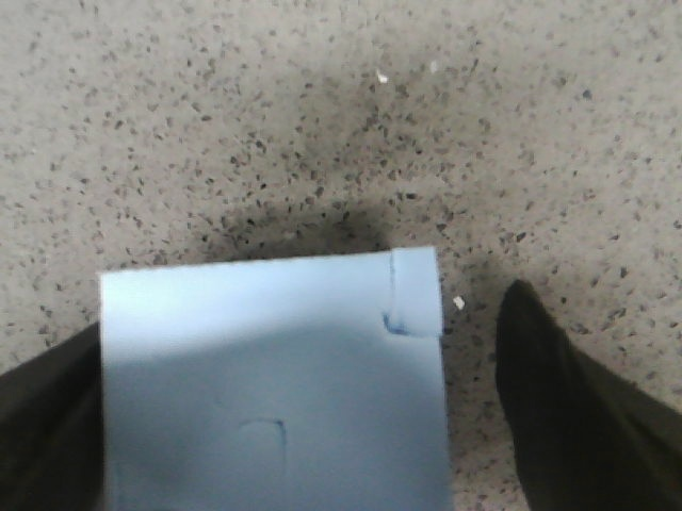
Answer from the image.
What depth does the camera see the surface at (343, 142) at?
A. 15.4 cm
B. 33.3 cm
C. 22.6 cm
A
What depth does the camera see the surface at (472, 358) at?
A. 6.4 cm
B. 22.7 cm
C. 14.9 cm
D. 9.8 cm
C
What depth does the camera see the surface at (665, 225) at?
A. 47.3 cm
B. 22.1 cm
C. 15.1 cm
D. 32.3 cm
C
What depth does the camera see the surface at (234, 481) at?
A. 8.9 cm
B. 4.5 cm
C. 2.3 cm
A
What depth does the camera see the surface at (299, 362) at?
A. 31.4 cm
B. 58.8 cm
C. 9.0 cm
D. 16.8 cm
C
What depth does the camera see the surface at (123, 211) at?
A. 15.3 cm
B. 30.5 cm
A
